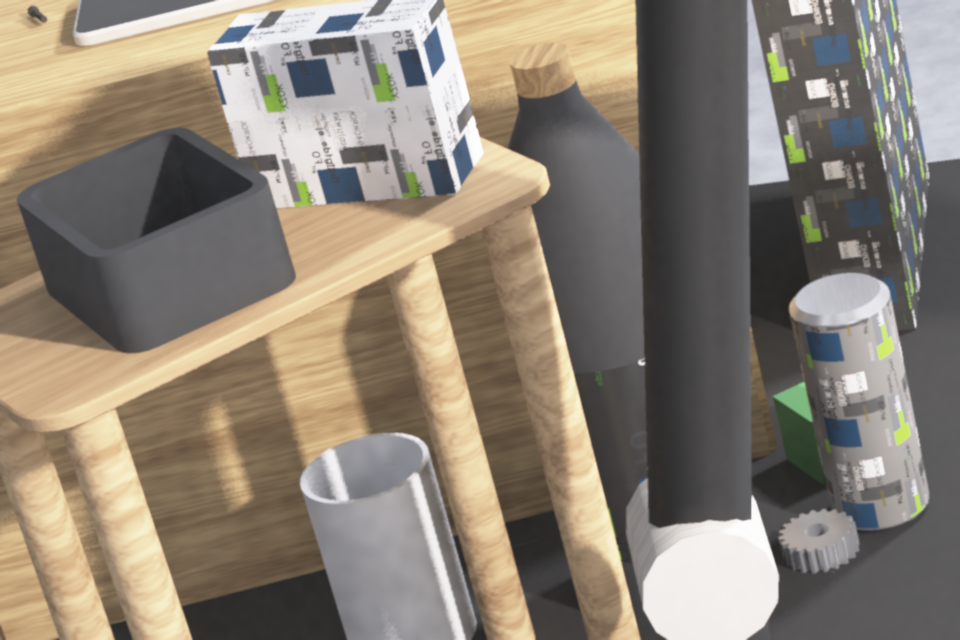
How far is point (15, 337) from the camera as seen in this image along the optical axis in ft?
4.44

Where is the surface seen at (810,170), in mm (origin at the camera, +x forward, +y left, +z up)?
(1764, -193, 87)

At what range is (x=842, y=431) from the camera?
158.7 centimetres

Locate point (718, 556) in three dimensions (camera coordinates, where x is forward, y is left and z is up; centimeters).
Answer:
(129.6, -10.3, -10.2)

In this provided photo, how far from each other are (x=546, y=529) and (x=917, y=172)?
38.9 centimetres

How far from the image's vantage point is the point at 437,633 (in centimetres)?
159.6

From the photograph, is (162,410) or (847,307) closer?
(847,307)

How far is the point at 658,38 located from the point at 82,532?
614 mm

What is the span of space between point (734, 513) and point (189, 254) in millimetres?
261

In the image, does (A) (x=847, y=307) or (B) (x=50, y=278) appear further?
(A) (x=847, y=307)

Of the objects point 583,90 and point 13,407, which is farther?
point 583,90

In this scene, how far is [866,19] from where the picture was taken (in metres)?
1.76

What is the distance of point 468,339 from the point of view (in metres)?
1.67

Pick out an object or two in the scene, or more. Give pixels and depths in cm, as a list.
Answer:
- gear (819, 541): 159.5 cm
- mug (387, 541): 156.6 cm

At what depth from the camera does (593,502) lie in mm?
1438

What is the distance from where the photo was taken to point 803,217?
5.840ft

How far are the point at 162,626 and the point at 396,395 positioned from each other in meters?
0.37

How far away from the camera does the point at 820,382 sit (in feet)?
5.18
